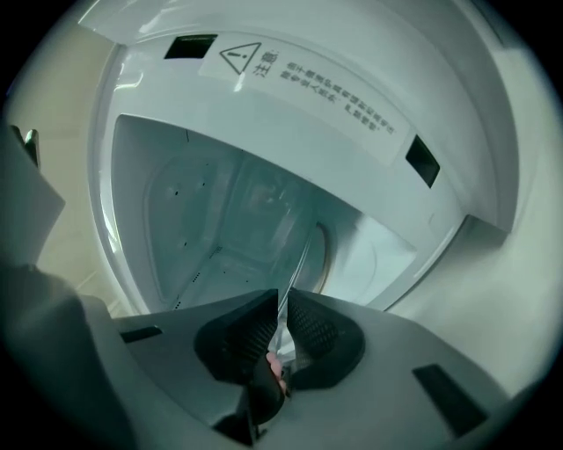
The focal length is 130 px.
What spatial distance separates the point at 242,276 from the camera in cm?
32.9

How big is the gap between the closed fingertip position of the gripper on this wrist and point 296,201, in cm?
20.9

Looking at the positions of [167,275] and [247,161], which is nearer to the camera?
[167,275]

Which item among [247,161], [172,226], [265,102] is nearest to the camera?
[265,102]

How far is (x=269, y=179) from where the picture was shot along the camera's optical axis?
26.9 centimetres

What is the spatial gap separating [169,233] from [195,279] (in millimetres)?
135

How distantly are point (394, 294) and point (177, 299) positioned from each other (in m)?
0.295

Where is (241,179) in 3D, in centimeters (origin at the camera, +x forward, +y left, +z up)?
(27.1, 8.5, 9.5)

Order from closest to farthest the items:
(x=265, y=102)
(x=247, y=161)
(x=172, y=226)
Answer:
1. (x=265, y=102)
2. (x=172, y=226)
3. (x=247, y=161)

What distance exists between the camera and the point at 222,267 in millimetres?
315

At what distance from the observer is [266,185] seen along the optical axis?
27.5 cm

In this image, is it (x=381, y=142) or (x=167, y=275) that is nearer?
(x=381, y=142)

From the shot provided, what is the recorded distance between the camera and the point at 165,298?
0.155m

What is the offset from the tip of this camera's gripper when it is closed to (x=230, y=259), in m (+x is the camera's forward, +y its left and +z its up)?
(0.240, 0.134, -0.046)

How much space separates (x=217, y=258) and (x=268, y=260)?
0.455 ft

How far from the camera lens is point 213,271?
29.1cm

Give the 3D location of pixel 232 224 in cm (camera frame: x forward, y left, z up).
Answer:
(32.1, 12.2, -0.2)

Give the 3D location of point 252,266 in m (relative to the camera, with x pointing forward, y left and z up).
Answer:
(0.364, 0.084, -0.123)

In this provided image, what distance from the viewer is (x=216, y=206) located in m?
0.264

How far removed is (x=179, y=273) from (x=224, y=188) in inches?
7.32

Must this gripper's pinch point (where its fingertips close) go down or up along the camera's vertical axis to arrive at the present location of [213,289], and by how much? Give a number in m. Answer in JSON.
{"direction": "down", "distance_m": 0.091}

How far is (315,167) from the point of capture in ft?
0.125

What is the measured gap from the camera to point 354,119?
0.029 m

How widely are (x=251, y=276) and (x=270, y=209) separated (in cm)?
18.9

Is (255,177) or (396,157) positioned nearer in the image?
(396,157)

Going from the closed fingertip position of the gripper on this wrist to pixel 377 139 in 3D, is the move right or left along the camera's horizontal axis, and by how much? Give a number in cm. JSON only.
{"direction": "right", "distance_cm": 3.6}

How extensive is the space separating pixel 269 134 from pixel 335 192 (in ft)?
0.090
